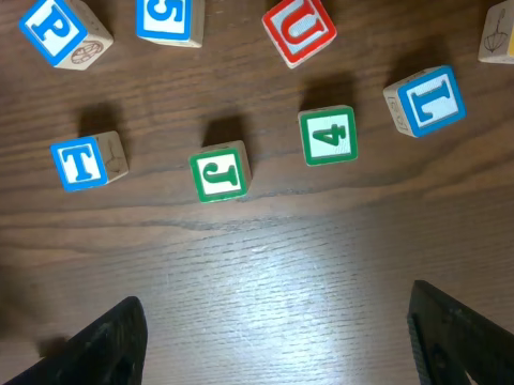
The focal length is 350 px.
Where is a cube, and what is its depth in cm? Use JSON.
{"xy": [90, 159], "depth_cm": 20.8}
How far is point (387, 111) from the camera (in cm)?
21.9
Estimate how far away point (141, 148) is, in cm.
23.5
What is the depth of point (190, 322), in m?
0.271
